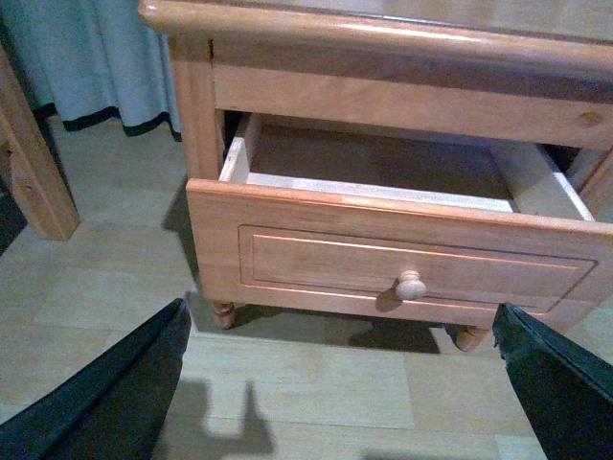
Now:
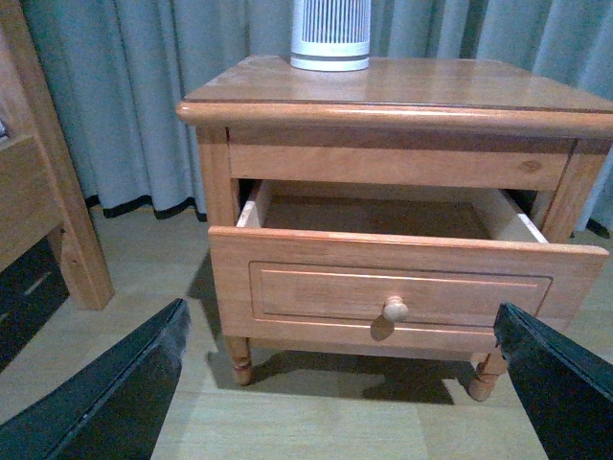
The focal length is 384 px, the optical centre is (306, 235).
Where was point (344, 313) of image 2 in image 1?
[348, 284]
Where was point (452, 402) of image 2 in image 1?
[438, 352]
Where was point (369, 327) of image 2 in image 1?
[374, 298]
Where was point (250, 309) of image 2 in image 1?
[238, 274]
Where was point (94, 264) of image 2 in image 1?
[53, 191]
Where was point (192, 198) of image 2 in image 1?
[167, 114]
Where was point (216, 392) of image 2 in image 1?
[196, 335]
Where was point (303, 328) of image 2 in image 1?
[298, 296]
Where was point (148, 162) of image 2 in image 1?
[112, 66]
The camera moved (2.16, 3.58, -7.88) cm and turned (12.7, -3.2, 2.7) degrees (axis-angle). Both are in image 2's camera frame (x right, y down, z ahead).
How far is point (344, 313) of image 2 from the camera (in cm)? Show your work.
In image 1: (348, 284)
Lens distortion: small
With the camera's turn undone = (348, 284) rotated by (-12.7, 3.2, -2.7) degrees = (377, 373)
Shift in y = 373 - 313 = 60 px
Pixels from centre = 373 - 235 = 138 px
Depth = (focal length × move down - pixels from centre × move ahead) / shift = (384 × 3.58 - 138 × (-7.88)) / 60 = (1374.72 - (-1087.44)) / 60 = 2462.16 / 60 = 41.0 cm
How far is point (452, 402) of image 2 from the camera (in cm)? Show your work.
In image 1: (438, 352)
Lens distortion: small
With the camera's turn undone = (438, 352) rotated by (-12.7, 3.2, -2.7) degrees = (485, 450)
Shift in y = 450 - 402 = 48 px
Pixels from centre = 450 - 235 = 215 px
Depth = (focal length × move down - pixels from centre × move ahead) / shift = (384 × 3.58 - 215 × (-7.88)) / 48 = (1374.72 - (-1694.2)) / 48 = 3068.92 / 48 = 63.9 cm
